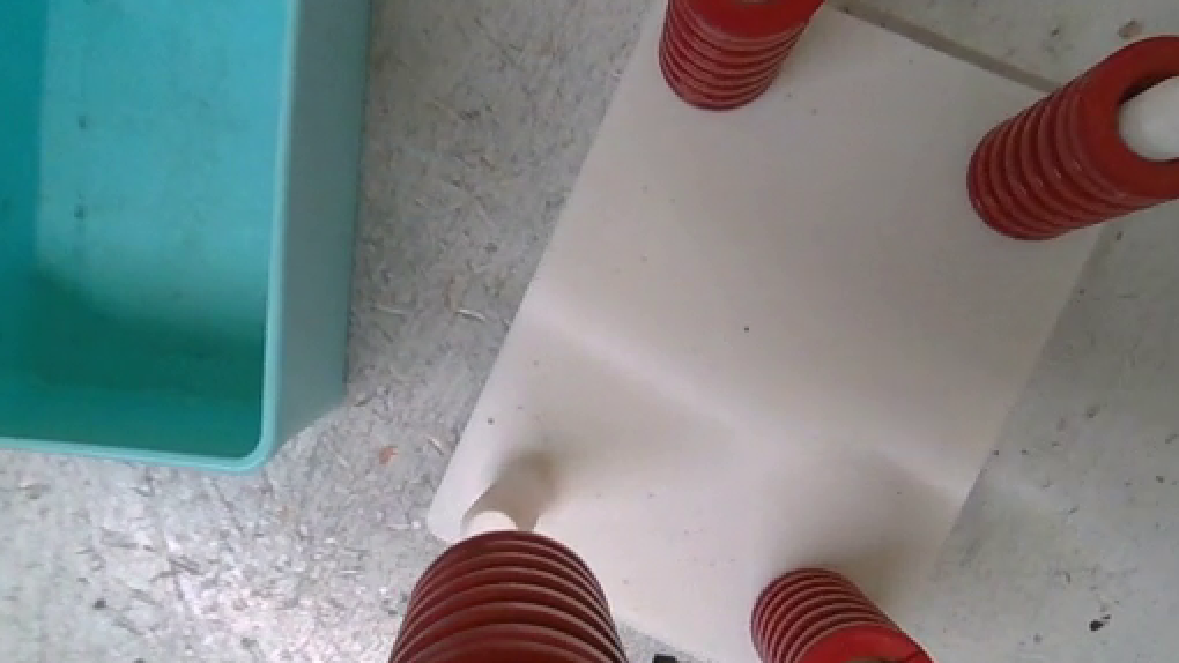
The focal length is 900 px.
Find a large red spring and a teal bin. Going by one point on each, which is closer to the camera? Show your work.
Large red spring: pixel (1053, 169), depth ≈ 18.3 cm
Teal bin: pixel (91, 63), depth ≈ 25.1 cm
Compare the depths: 18.3 < 25.1
Closer to the camera: large red spring
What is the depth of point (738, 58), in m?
0.18
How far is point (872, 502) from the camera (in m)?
0.23
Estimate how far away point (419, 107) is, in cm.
24.2
